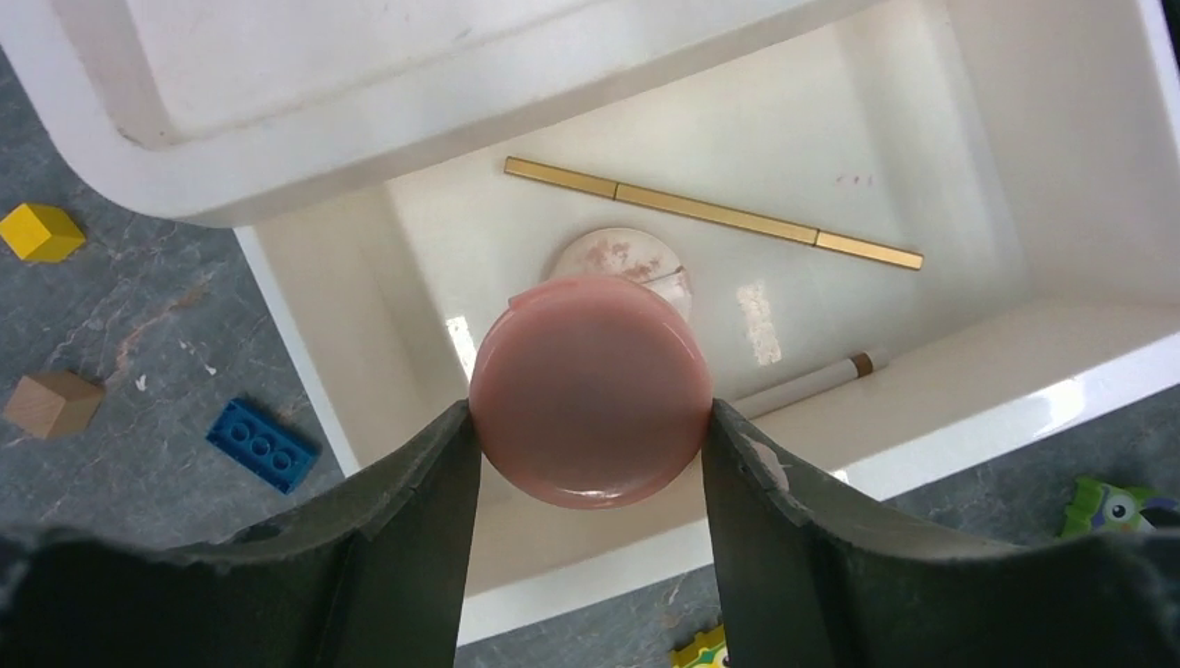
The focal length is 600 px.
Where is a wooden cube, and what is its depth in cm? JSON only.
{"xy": [54, 400], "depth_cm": 36.2}
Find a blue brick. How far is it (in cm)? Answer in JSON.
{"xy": [248, 437], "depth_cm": 38.0}
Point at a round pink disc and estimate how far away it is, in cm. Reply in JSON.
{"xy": [592, 388], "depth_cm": 12.8}
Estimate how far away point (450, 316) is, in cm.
22.2
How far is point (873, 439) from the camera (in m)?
0.176
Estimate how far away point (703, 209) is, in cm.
21.4
